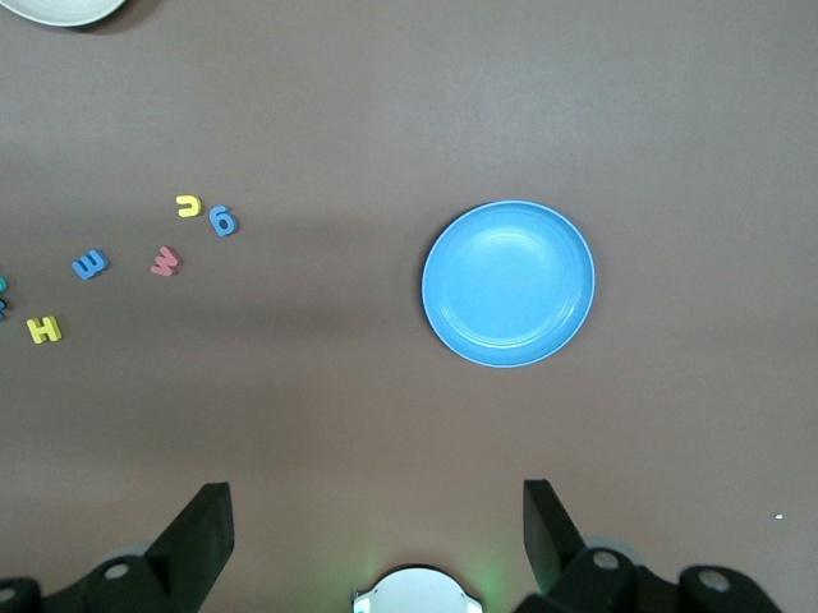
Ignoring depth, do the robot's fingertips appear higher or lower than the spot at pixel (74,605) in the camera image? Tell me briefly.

In the camera image, the robot's fingertips appear higher than the spot at pixel (74,605).

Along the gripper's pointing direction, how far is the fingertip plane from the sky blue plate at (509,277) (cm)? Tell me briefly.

Something like 42.4 cm.

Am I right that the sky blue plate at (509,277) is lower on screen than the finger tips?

No.

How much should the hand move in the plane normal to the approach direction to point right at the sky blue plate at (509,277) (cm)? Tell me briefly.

Move the gripper 12.9 cm right and 4.7 cm up.

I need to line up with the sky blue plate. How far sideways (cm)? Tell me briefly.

Should be 12.9 cm right.

